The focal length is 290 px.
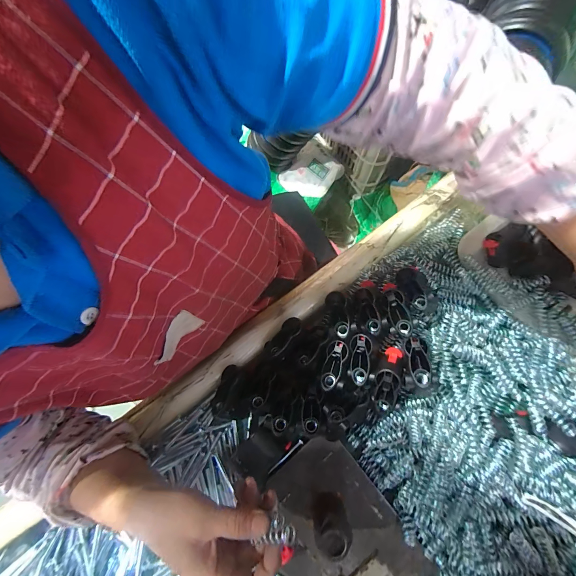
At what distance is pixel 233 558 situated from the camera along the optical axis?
0.826 feet

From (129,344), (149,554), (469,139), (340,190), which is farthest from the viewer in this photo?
(340,190)

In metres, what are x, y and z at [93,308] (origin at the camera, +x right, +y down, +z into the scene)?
(-0.136, 0.014, 0.206)

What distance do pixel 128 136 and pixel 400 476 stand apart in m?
0.430

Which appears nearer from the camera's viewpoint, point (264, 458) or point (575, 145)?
point (575, 145)

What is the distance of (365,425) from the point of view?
1.264ft

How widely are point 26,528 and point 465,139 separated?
61.7 cm

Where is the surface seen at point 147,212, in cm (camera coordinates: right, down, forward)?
(-9.4, -5.1, 19.5)

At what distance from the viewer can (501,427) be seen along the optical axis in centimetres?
35.7

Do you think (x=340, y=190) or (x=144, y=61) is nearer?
(x=144, y=61)

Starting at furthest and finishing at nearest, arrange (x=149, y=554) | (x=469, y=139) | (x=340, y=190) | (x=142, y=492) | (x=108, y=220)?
(x=340, y=190)
(x=149, y=554)
(x=142, y=492)
(x=469, y=139)
(x=108, y=220)

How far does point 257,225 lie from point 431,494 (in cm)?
36.7

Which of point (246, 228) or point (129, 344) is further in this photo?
point (246, 228)

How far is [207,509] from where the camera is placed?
256 millimetres

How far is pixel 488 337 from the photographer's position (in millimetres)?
401

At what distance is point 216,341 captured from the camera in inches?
15.01

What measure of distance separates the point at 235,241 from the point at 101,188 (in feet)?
0.435

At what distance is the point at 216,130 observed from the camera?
7.63 inches

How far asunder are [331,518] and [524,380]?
0.952ft

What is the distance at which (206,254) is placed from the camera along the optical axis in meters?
0.265

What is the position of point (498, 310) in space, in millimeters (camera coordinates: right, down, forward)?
(301, 32, 414)

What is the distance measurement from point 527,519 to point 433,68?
44.7cm

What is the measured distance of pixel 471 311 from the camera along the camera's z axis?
1.371ft
